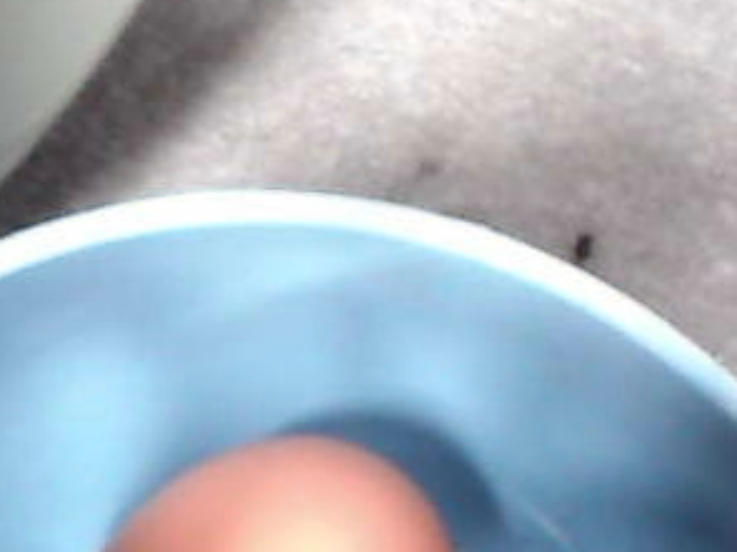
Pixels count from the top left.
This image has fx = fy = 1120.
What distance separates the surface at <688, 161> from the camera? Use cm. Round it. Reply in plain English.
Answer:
The estimated depth of the surface at <688, 161> from the camera is 17 cm.
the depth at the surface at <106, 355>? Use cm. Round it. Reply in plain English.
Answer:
The z-distance from the camera to the surface at <106, 355> is 12 cm.
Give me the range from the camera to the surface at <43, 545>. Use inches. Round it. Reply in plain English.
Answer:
The distance from the camera to the surface at <43, 545> is 5 in.
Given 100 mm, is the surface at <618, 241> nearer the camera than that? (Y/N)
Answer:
N.
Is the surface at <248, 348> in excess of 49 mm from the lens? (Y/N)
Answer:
Y.
